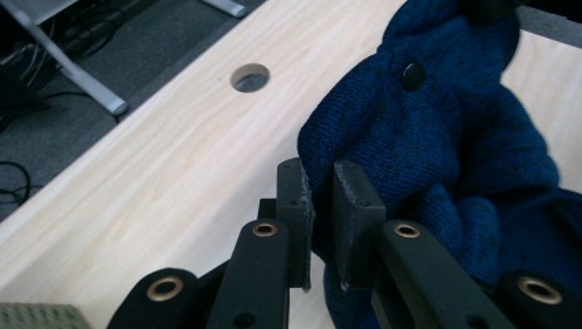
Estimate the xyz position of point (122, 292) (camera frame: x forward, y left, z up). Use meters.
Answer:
(0.263, 0.150, -0.114)

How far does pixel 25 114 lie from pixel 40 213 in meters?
1.685

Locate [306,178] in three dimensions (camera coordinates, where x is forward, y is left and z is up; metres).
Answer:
(0.094, -0.005, -0.004)

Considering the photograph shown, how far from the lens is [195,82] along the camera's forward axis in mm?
382

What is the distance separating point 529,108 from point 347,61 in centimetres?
20.5

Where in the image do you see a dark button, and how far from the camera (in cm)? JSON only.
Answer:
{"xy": [413, 76], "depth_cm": 13.0}

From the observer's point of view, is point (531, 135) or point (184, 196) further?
point (184, 196)

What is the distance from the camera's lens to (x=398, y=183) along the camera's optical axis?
9.9cm

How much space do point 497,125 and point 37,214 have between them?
0.409 m

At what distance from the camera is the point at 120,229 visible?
29.2 cm

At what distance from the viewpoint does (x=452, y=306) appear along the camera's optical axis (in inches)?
1.96

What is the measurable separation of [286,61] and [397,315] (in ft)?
1.185

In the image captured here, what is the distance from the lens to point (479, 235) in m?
0.099

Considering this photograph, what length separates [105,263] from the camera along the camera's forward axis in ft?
0.909

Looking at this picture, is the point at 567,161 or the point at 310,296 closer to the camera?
the point at 310,296

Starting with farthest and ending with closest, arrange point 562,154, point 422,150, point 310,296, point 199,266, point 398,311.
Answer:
point 562,154, point 199,266, point 310,296, point 422,150, point 398,311

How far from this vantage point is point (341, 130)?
0.091 meters

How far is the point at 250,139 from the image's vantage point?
0.328 meters
